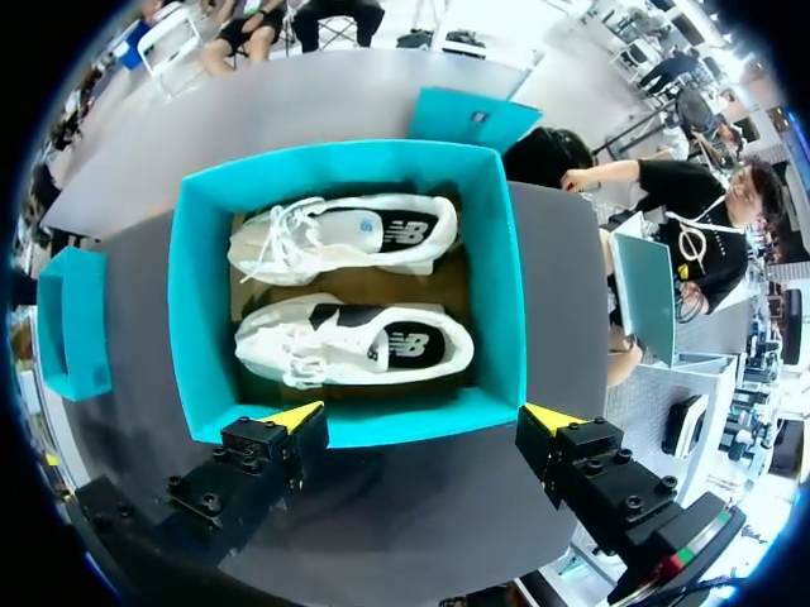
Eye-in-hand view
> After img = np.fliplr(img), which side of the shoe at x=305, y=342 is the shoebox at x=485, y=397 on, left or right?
left
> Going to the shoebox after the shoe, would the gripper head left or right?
right
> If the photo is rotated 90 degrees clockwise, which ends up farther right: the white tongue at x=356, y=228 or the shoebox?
the white tongue
